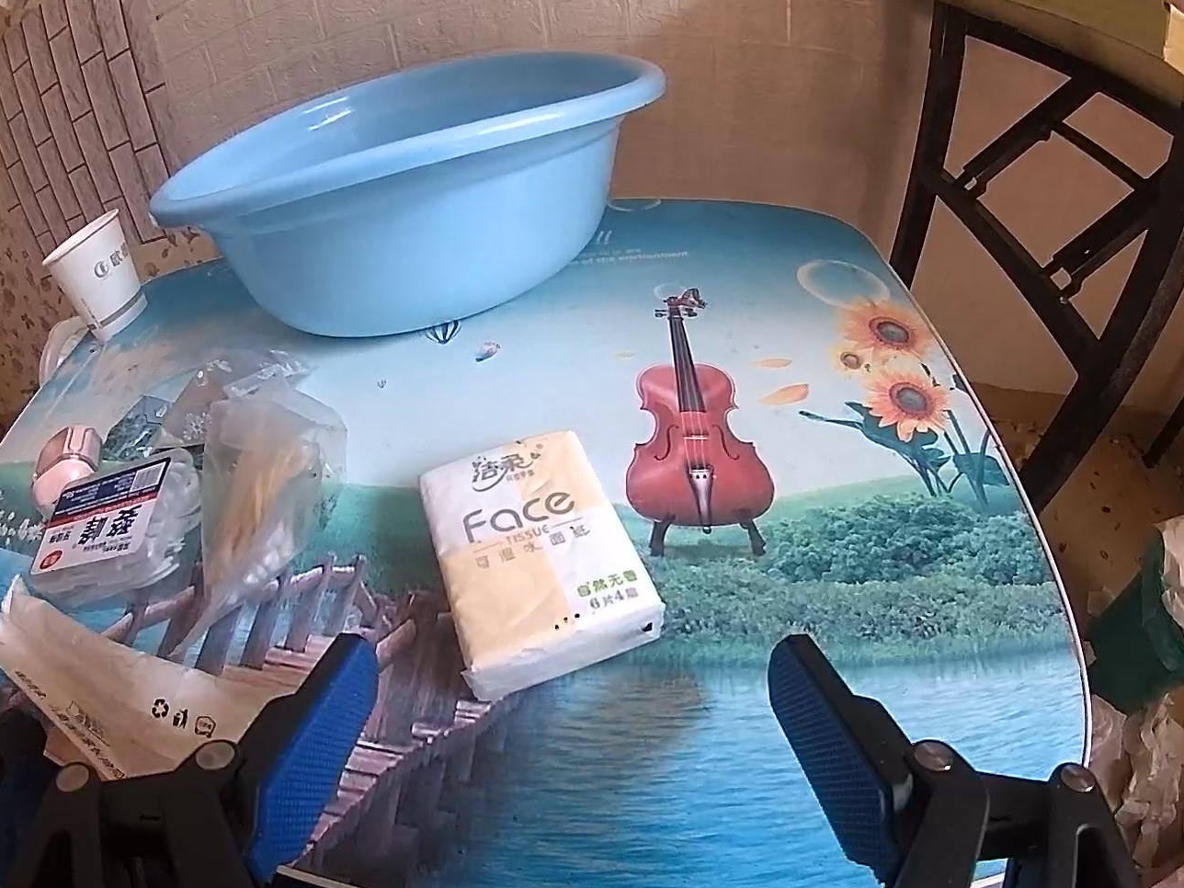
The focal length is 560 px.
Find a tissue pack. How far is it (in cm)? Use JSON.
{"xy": [539, 556], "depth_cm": 13.3}
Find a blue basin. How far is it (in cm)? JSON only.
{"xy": [407, 192], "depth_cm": 16.4}
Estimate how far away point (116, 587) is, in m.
0.145
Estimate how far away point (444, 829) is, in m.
0.111
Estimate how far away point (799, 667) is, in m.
0.097
